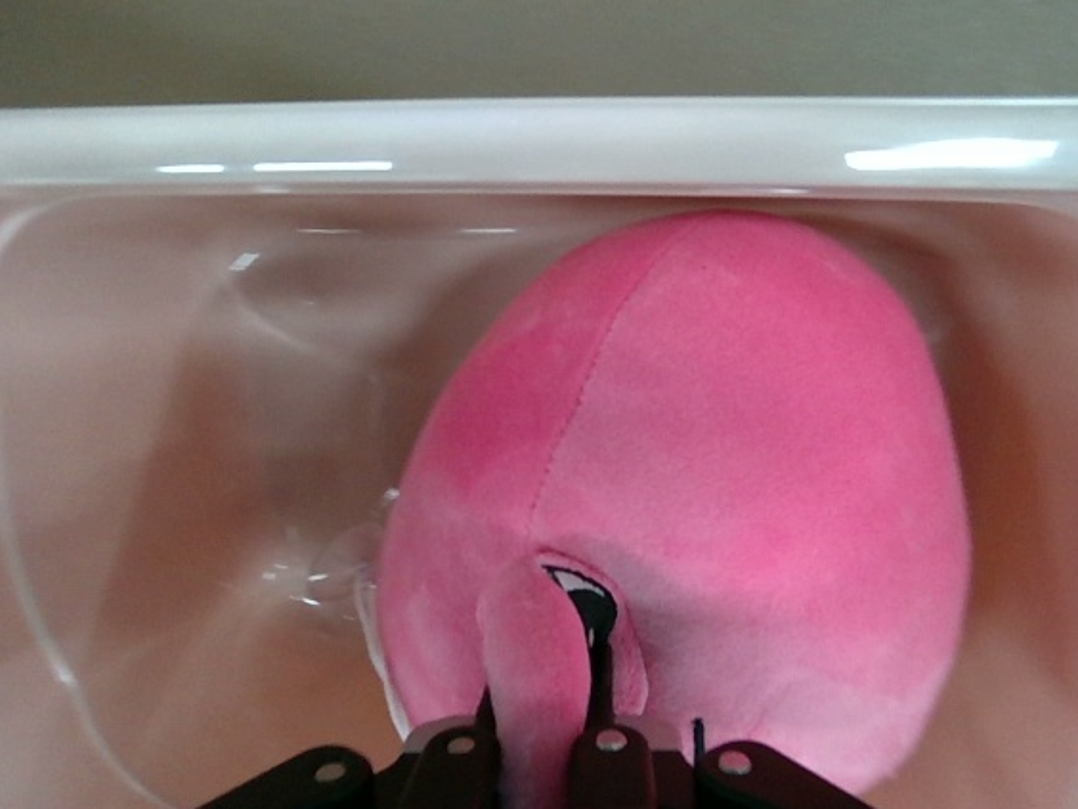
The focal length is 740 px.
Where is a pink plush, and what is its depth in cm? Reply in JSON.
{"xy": [698, 421], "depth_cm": 15.8}
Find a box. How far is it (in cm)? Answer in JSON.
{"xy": [239, 295], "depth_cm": 27.3}
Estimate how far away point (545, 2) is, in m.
0.234
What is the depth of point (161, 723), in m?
0.257
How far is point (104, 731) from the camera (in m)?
0.238
